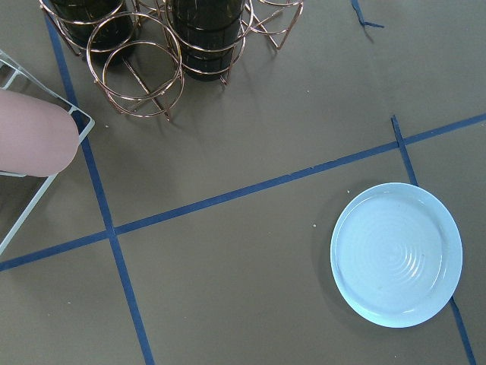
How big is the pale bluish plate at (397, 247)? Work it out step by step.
True span ≈ 18.7 cm
Opposite edges: (396, 182), (396, 327)
Apparent span = 327 - 182 = 145 px
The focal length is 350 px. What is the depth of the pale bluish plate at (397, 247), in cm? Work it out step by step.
Distance from the camera = focal length * true span / apparent span = 350 * 18.7 / 145 = 45.1 cm
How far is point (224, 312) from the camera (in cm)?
43.3
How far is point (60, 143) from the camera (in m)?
0.34
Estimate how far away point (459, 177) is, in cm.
49.5
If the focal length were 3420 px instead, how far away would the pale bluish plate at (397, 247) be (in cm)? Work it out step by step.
Distance from the camera = focal length * true span / apparent span = 3420 * 18.7 / 145 = 441.1 cm
